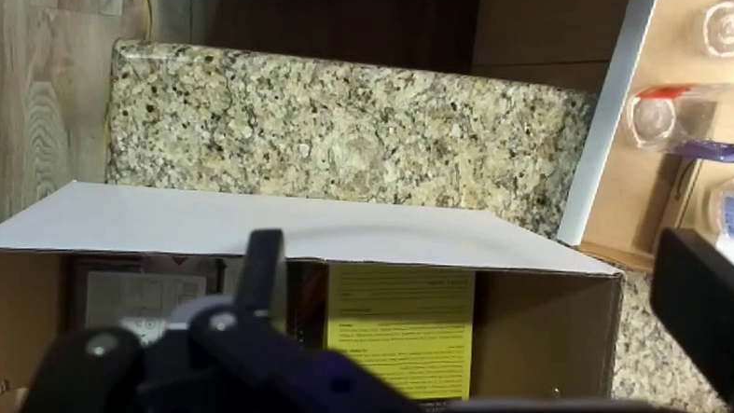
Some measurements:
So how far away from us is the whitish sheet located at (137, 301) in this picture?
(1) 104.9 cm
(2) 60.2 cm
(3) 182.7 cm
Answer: (2)
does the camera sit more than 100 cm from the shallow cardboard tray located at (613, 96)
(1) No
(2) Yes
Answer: (1)
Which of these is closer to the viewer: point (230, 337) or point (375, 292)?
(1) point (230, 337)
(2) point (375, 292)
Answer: (1)
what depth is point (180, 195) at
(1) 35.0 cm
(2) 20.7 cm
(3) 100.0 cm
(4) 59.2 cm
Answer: (4)
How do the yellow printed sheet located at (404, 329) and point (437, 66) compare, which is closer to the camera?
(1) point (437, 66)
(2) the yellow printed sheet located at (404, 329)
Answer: (2)
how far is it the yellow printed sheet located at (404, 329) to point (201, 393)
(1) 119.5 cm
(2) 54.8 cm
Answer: (2)
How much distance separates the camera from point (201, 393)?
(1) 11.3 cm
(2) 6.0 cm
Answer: (1)
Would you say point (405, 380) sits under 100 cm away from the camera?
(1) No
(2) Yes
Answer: (2)
